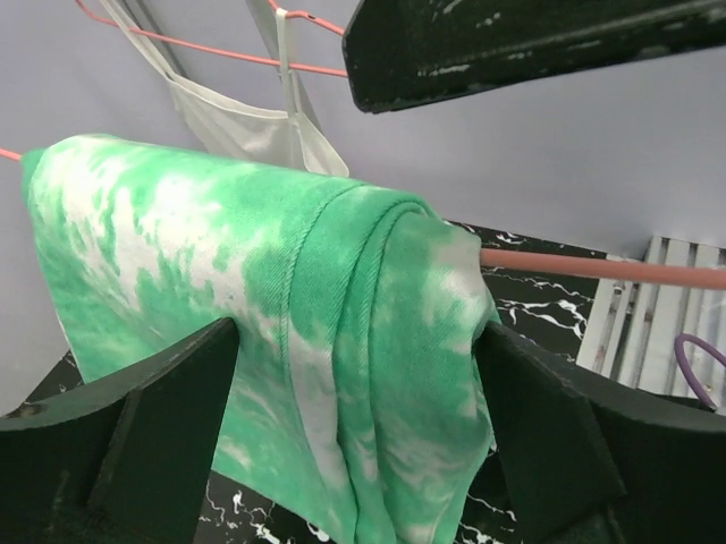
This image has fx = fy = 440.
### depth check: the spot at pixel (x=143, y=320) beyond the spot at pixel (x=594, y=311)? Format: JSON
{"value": false}

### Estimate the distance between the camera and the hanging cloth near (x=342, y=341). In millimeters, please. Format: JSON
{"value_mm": 123}

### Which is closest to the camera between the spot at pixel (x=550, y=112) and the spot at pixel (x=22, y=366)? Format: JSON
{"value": "spot at pixel (x=550, y=112)"}

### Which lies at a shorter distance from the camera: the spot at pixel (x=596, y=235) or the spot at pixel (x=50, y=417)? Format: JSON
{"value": "spot at pixel (x=50, y=417)"}

